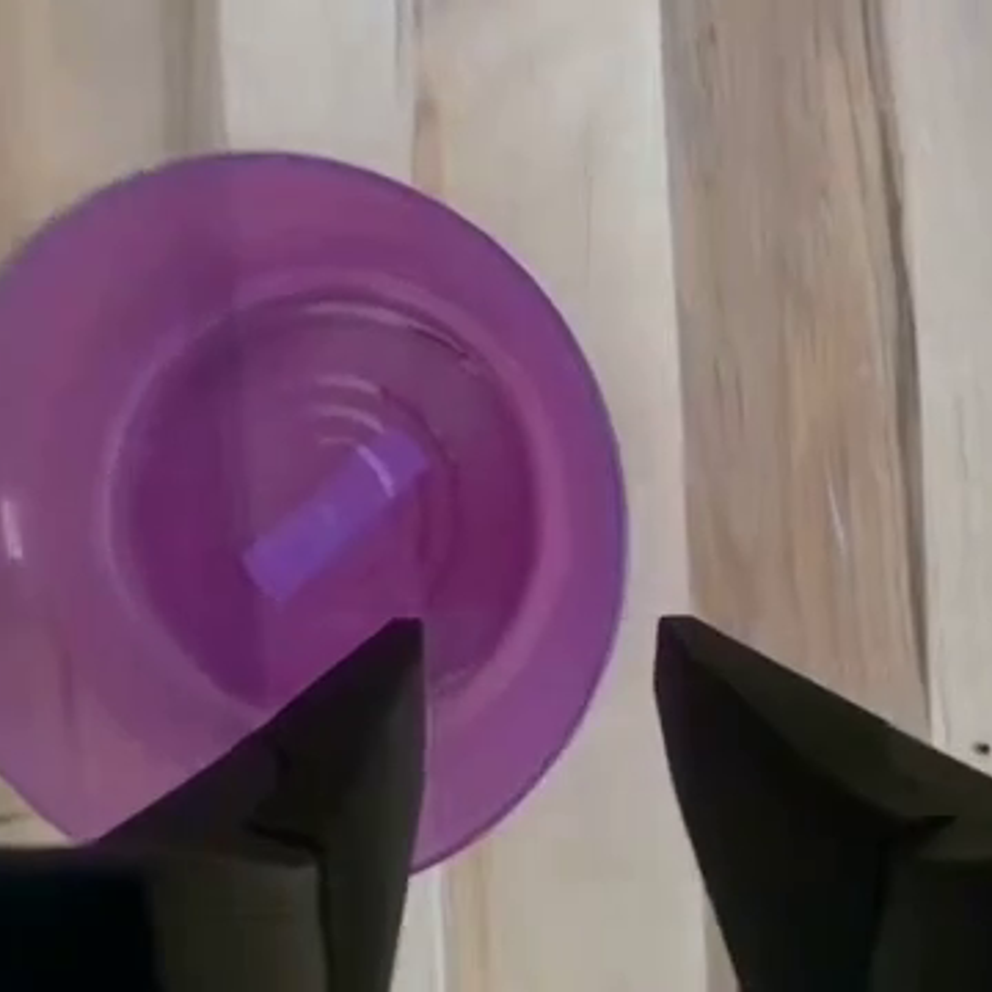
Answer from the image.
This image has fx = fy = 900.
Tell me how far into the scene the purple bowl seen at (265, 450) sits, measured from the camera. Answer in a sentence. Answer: The depth of the purple bowl seen at (265, 450) is 193 millimetres.
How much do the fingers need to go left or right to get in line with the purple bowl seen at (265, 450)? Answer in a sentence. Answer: The side-to-side move that centers the gripper on the purple bowl seen at (265, 450) is 53 millimetres to the left.
